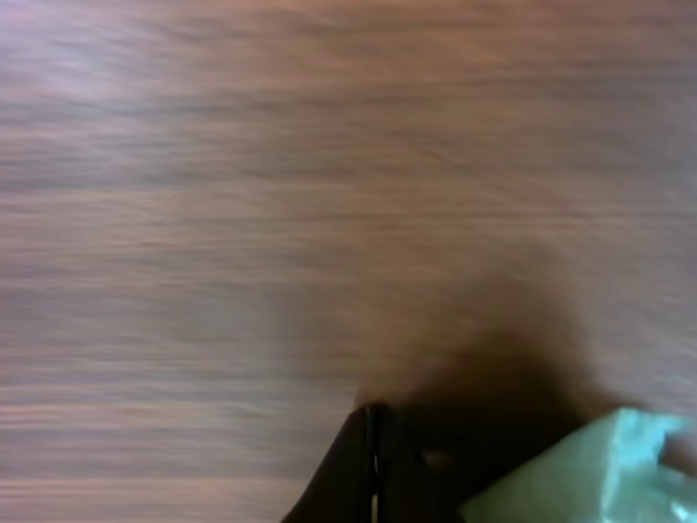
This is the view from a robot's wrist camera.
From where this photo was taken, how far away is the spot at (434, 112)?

2.9 inches.

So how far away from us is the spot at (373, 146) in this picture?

3.0 inches.

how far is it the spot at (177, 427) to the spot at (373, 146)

2.8 inches.

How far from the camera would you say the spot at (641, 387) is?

3.4 inches.

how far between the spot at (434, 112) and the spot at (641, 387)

2.6 inches.

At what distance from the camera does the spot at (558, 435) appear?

3.7 inches.

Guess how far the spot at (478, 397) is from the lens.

3.6 inches.

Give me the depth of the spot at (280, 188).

3.2 inches.

